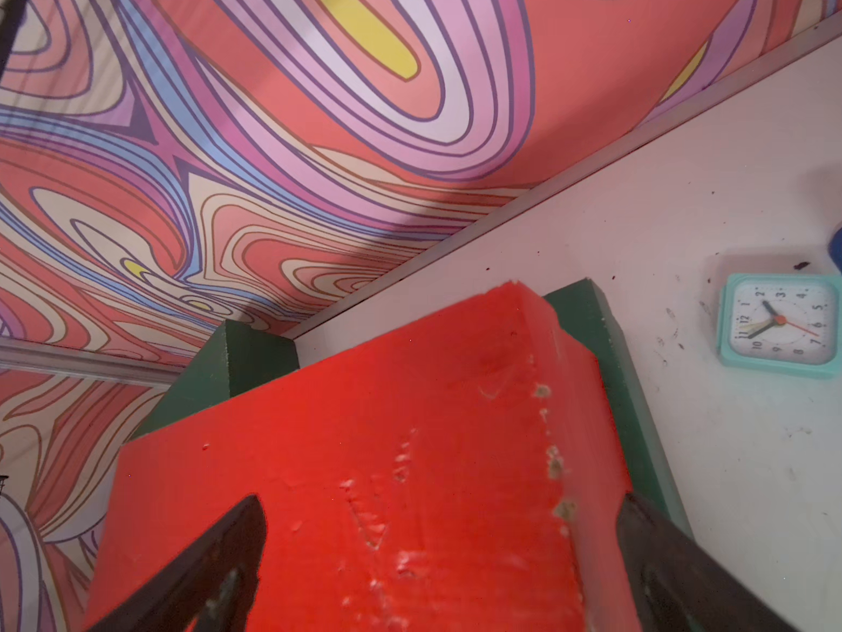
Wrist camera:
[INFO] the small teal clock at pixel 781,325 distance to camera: 24.3 centimetres
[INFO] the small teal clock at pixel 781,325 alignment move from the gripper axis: right by 22.4 centimetres, then down by 3.0 centimetres
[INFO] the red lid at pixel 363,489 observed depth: 13.4 centimetres
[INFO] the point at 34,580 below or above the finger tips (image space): below
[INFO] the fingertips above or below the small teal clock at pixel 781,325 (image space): below
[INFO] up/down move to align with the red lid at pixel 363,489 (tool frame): down by 2.8 centimetres
